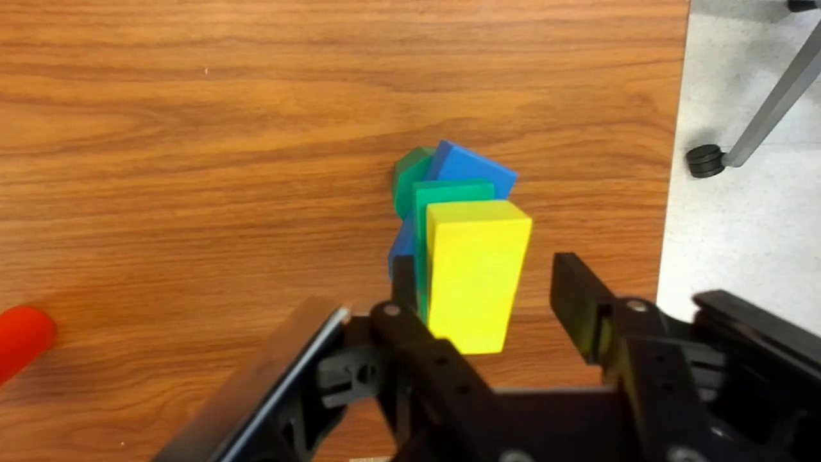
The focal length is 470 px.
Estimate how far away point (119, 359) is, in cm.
27.1
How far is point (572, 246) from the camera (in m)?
0.266
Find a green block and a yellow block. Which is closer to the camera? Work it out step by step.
Green block: pixel (412, 165), depth ≈ 21.4 cm
Yellow block: pixel (477, 228), depth ≈ 15.1 cm
Compare the depths: 15.1 < 21.4
Closer to the camera: yellow block
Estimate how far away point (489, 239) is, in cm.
15.4
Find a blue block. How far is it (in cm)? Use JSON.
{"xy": [457, 164], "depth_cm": 18.0}
